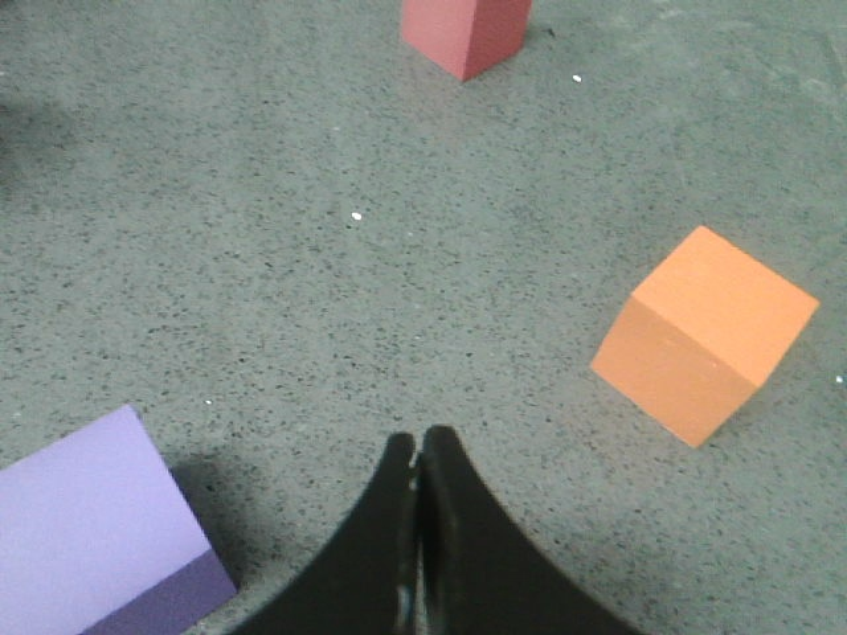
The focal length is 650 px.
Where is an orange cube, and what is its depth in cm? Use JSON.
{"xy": [707, 327], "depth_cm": 26.7}
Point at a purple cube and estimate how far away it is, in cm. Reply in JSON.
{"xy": [107, 552], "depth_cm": 19.6}
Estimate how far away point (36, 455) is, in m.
0.210
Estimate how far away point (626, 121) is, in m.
0.441
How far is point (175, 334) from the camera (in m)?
0.310
